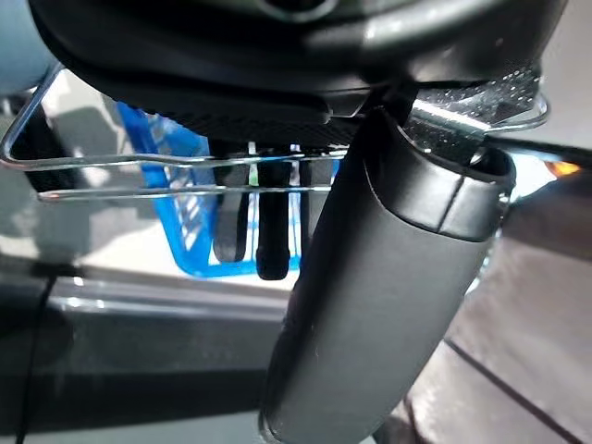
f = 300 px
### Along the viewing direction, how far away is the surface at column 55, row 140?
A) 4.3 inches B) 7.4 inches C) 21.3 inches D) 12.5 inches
C

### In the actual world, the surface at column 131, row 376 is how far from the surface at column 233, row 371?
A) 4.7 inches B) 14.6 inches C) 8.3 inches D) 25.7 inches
C

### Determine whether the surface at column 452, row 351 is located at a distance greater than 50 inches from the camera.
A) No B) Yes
A

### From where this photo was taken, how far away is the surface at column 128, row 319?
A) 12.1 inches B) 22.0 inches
B

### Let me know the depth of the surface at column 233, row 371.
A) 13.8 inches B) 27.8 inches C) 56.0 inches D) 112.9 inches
B

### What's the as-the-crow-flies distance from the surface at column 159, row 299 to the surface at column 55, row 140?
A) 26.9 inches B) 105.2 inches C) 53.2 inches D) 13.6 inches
D

